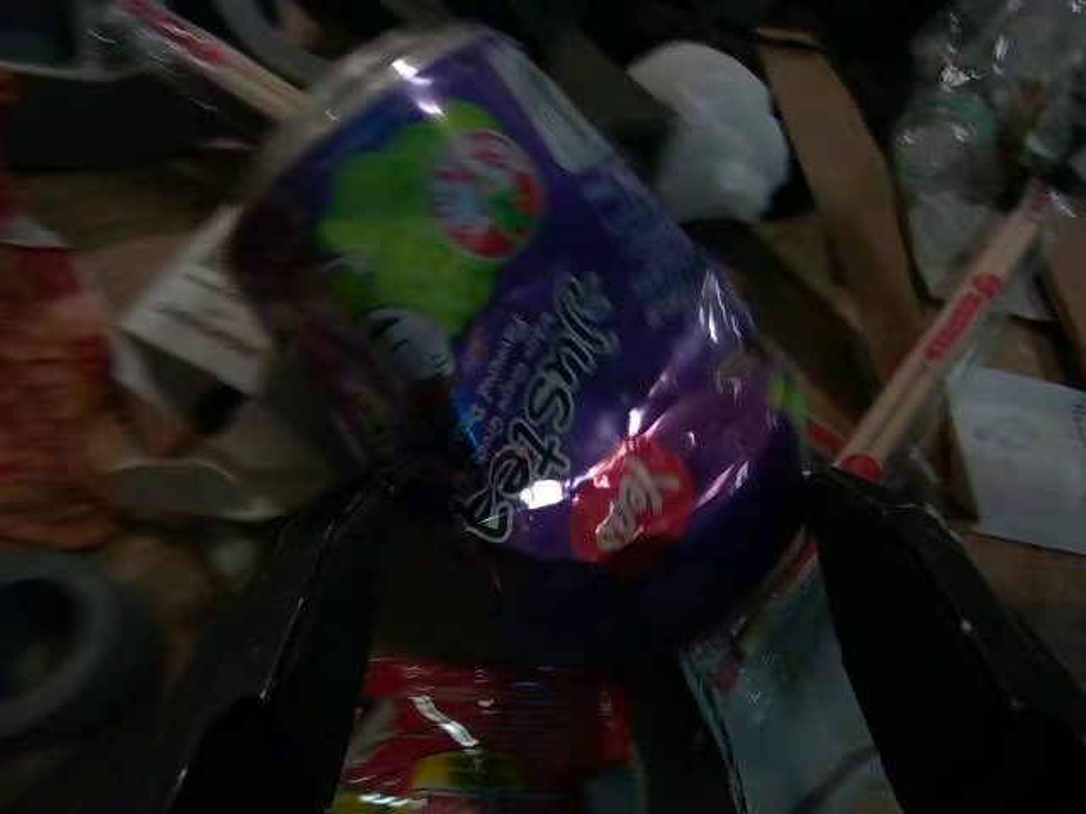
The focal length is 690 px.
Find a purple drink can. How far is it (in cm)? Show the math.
Pixel: (499, 306)
Opposite edges: (310, 103), (741, 594)
Size in the image = √((741 - 310)² + (594 - 103)²) = 653 px
Real size ≈ 9.3 cm
Distance = focal length × real size / size in the image = 690 × 9.3 / 653 = 9.8 cm
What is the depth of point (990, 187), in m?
0.209
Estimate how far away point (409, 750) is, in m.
0.121
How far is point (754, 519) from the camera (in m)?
0.103
